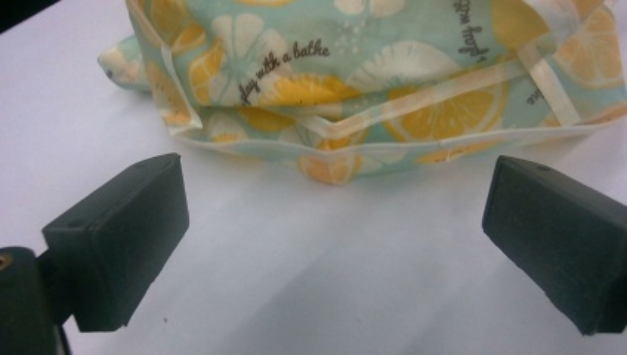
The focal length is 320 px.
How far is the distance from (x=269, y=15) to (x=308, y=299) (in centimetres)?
10.6

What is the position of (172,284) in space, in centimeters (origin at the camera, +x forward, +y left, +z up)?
(13.1, 5.8, -4.4)

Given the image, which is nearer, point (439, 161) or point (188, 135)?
point (439, 161)

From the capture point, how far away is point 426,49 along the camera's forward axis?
10.9cm

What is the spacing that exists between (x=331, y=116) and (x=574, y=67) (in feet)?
0.34

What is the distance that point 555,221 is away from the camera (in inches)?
2.75

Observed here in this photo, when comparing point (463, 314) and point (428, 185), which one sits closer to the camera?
point (463, 314)

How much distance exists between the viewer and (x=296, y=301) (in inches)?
4.64

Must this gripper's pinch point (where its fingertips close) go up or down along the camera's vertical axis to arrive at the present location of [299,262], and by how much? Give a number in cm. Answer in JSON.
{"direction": "down", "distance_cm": 3.1}

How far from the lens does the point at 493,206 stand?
0.288 ft

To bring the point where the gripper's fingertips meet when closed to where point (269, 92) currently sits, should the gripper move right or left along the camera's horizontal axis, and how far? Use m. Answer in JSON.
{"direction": "left", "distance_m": 0.027}

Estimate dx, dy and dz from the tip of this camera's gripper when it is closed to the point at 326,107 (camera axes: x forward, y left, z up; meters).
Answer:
(0.010, 0.005, 0.029)

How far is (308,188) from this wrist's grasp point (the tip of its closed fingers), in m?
0.03

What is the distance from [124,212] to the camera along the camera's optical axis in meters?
0.07

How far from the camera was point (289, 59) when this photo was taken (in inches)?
4.65

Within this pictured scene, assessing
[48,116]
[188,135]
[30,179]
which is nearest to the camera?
[188,135]

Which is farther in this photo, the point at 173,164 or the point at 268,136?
the point at 268,136

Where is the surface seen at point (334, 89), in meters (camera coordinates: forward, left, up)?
(0.117, -0.008, 0.032)

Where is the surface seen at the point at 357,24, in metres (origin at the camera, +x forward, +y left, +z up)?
(0.111, -0.015, 0.053)

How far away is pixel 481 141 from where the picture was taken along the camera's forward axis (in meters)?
0.11

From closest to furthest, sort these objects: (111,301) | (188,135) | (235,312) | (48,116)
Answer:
1. (111,301)
2. (235,312)
3. (188,135)
4. (48,116)

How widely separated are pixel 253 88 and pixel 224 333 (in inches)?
3.64

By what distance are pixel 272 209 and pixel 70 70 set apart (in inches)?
8.60

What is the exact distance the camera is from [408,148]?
114 millimetres

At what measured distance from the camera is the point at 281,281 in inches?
4.83

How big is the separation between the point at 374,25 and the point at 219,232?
10.3 cm

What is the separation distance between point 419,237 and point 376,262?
19mm
